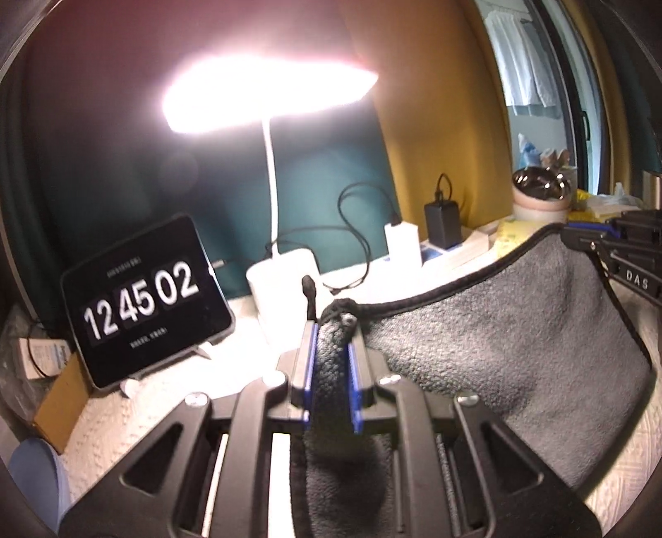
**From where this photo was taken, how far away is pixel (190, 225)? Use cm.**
31.8 cm

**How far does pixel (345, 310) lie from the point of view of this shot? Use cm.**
11.8 cm

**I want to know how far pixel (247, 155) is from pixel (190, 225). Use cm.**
12.7 cm

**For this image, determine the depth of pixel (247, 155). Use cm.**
30.4 cm

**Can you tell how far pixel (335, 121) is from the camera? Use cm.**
30.4 cm

